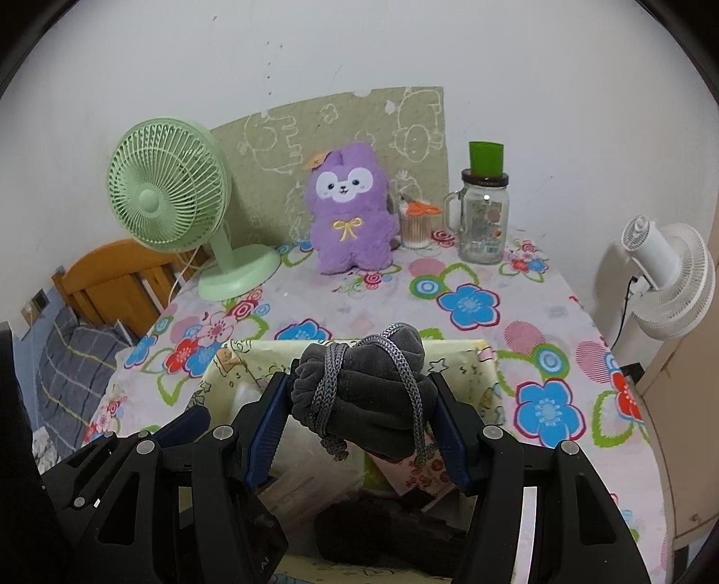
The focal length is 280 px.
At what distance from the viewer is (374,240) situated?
0.403m

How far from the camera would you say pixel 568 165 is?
38.4 centimetres

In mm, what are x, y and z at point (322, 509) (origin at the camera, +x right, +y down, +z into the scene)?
(-22, 124, 137)

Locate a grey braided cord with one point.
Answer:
[410, 385]

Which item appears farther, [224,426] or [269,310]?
[269,310]

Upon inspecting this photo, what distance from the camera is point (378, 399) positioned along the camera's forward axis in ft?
0.314

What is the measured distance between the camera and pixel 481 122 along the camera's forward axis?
375 mm

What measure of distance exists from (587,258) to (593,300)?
0.528ft

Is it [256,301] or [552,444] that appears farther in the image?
[256,301]

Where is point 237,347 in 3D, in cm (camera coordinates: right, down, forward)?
(-9.1, 3.1, 19.5)

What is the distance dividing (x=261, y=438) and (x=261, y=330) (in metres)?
0.296

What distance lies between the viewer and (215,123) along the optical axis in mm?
400

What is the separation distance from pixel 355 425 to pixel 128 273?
0.856 metres

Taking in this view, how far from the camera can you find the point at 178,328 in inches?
15.24

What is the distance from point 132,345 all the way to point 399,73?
41.99 inches

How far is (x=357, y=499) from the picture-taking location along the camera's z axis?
143 millimetres

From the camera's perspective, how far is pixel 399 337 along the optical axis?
0.116 meters

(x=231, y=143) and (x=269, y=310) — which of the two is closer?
(x=269, y=310)

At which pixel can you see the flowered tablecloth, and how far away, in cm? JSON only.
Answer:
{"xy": [472, 306], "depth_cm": 33.2}
